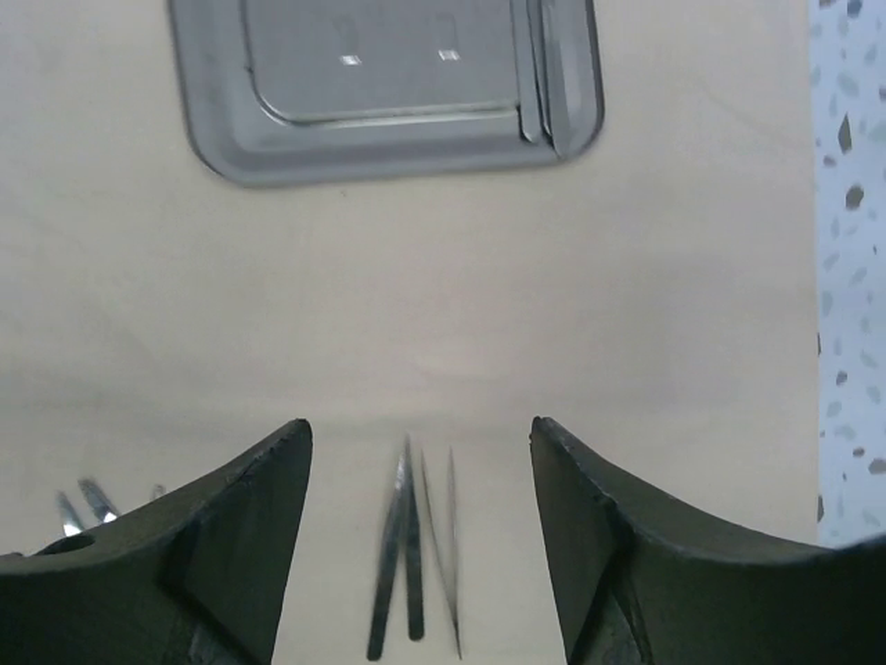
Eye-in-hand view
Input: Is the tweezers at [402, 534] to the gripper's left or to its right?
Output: The tweezers at [402, 534]? left.
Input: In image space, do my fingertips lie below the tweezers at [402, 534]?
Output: No.
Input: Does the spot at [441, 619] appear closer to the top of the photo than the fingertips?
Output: No.
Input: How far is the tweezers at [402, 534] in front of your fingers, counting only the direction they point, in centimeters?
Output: Approx. 4.8 centimeters.
